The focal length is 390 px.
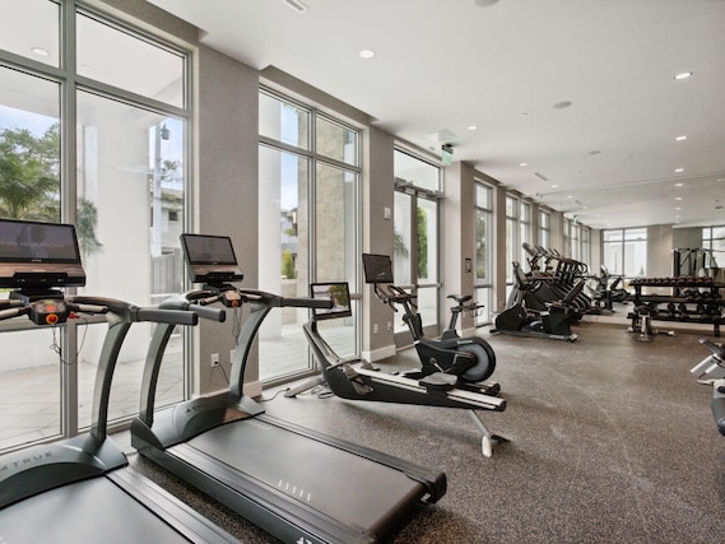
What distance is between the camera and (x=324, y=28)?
10.6ft

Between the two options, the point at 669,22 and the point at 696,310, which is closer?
the point at 669,22

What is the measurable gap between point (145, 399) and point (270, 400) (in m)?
1.44

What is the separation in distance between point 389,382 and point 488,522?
1.46 m

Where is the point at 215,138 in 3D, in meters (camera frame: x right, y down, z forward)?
(-1.32, -1.21, 3.56)

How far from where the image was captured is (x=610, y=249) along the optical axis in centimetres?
775

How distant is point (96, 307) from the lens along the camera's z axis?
2.04 m

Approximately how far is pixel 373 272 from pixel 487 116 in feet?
9.19

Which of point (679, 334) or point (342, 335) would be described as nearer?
point (342, 335)

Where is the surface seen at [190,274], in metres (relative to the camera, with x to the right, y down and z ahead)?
(-1.12, 0.02, 2.58)

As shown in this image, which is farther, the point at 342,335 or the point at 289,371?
the point at 342,335

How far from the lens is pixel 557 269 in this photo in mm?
7768

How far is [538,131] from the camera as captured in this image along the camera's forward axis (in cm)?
562

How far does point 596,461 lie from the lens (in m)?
2.58

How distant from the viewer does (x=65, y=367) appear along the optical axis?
280 centimetres

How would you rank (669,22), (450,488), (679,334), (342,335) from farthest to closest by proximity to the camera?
(679,334), (342,335), (669,22), (450,488)

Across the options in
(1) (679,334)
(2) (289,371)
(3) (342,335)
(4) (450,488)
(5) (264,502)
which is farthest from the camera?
(1) (679,334)

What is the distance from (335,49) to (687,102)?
409cm

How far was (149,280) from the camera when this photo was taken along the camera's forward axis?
11.1ft

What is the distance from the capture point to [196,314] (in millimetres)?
1968

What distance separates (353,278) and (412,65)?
2712 mm

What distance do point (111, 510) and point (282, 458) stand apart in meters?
0.84

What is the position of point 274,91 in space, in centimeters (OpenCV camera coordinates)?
(-95, -196, 427)
